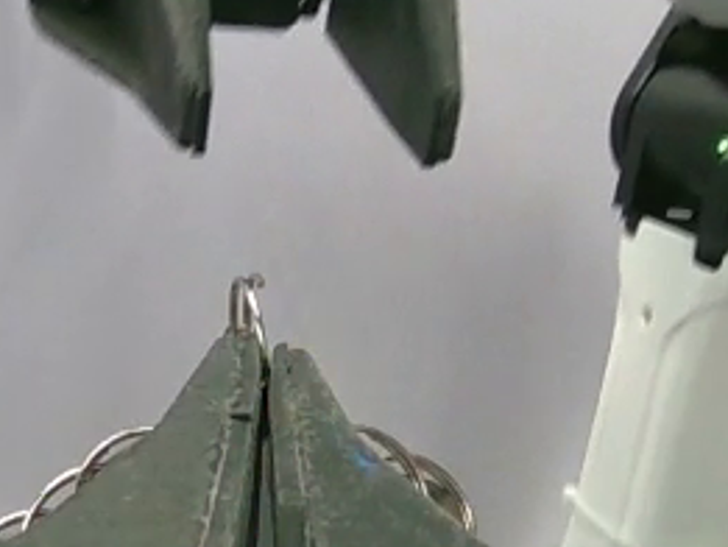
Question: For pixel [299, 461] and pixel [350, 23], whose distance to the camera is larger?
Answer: Pixel [350, 23]

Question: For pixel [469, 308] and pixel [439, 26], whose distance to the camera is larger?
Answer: Pixel [469, 308]

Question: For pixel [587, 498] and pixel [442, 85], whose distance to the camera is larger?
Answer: Pixel [587, 498]

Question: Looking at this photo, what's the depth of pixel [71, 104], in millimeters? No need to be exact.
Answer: ~730 mm

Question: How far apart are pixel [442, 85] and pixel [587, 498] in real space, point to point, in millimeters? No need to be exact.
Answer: ~325 mm

